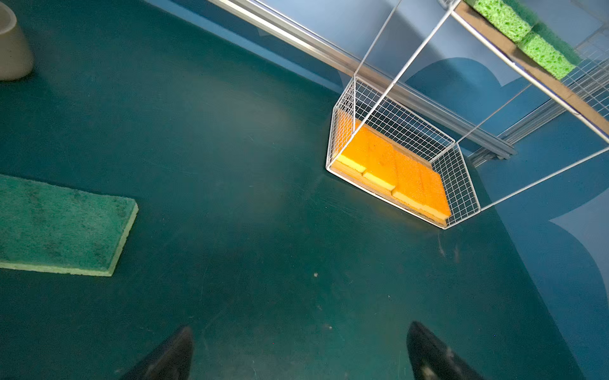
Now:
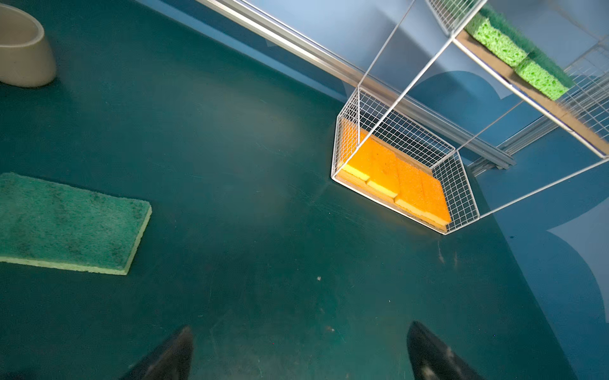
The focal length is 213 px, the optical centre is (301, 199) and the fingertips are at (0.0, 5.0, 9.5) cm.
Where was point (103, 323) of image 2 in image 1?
[86, 327]
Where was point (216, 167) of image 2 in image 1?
[207, 162]
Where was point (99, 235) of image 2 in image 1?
[81, 235]
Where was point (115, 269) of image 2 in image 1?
[98, 270]
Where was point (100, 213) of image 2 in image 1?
[81, 212]
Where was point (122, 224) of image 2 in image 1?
[105, 223]
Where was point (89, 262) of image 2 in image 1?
[69, 264]
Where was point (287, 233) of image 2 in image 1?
[281, 228]
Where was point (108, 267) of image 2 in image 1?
[91, 268]
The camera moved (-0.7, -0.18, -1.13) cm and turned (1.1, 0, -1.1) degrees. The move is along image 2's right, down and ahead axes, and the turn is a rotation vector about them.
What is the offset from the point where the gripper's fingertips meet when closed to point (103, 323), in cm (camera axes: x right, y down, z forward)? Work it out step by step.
In image 1: (86, 327)
Lens distortion: small
Corrected for the turn = (86, 327) rotated by (-1.1, 0, 1.1) degrees = (81, 328)
Disparity in x = 81 - 103 = -22 px
Pixels from centre = 81 - 301 = -220 px
Depth = (focal length * move right - pixels from centre * move ahead) / disparity = (213 * (-0.7) - (-220) * (-1.13)) / (-22) = (-149.1 - 248.6) / (-22) = -397.7 / (-22) = 18.1 cm
Right of the camera ≈ -16.9 cm
Down from the camera ≈ 9.9 cm
From the fingertips = (right, down, depth) - fingertips = (-16.9, 9.9, 18.1) - (0.0, 5.0, 9.5) = (-16.9, 4.9, 8.6) cm
Would closing now pinch that exact spot? no
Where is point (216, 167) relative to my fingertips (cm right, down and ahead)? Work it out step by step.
In image 1: (207, 162)
Lens distortion: small
Corrected for the turn = (207, 162) rotated by (-1.1, 0, 1.1) degrees = (208, 164)
Disparity in x = 208 - 216 = -8 px, too small to triangulate
Depth by eye ≈ 29.7 cm
Right of the camera ≈ -11.8 cm
Down from the camera ≈ -4.2 cm
From the fingertips = (right, down, depth) - fingertips = (-11.8, -4.2, 29.7) - (0.0, 5.0, 9.5) = (-11.8, -9.2, 20.2) cm
Would closing now pinch that exact spot? no
